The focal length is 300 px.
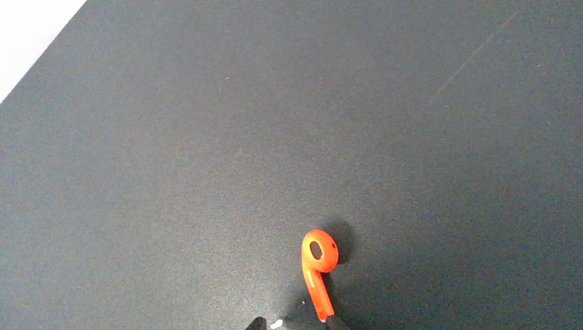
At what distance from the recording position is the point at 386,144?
12.1 cm

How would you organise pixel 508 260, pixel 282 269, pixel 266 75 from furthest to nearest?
pixel 266 75 → pixel 282 269 → pixel 508 260

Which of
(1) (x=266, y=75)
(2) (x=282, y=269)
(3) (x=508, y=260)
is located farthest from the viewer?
(1) (x=266, y=75)

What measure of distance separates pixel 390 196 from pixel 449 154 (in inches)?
1.06

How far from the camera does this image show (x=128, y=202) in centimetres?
16.4

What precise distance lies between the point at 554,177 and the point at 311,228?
8.6cm

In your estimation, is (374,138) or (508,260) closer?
(508,260)

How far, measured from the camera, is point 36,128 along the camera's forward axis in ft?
0.712

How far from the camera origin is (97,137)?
189 mm

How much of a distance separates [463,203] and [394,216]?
0.024 m

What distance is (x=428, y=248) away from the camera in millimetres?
106

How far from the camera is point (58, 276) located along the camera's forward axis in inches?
6.66

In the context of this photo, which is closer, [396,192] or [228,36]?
[396,192]

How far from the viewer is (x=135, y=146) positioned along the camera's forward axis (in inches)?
6.85

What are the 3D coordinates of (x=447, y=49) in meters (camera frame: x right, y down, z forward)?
(0.066, -0.048, 0.122)

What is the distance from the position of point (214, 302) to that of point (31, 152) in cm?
18.4

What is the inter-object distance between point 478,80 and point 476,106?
0.44 inches

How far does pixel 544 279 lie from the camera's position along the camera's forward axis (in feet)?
0.303

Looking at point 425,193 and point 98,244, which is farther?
point 98,244

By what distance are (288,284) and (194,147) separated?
85 millimetres

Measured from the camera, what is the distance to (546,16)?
11.2cm

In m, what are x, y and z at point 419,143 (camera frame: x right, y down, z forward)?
(0.052, -0.009, 0.117)

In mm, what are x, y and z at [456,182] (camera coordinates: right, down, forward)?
(62, 6, 108)
